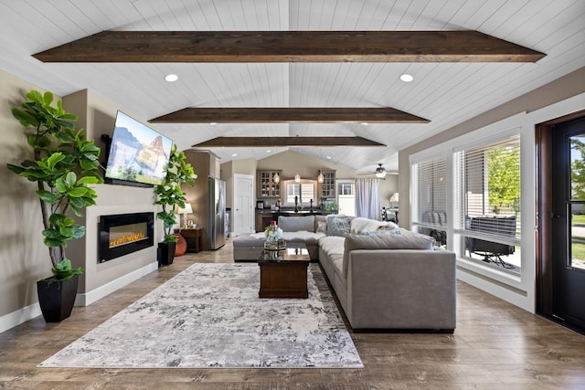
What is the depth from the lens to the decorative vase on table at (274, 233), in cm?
403.1
